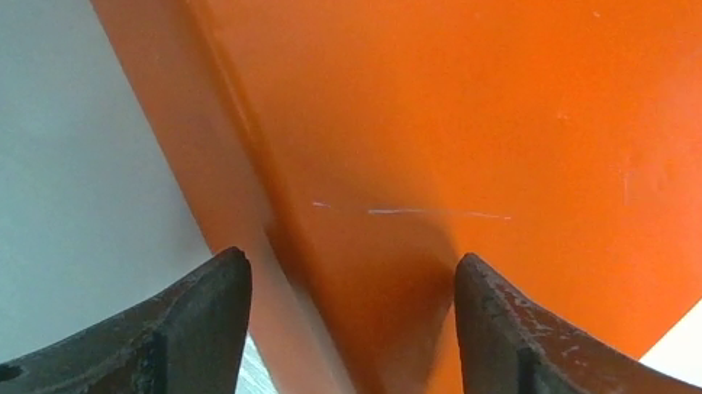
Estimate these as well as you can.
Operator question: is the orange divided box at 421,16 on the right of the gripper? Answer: Yes.
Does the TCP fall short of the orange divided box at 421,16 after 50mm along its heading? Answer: No.
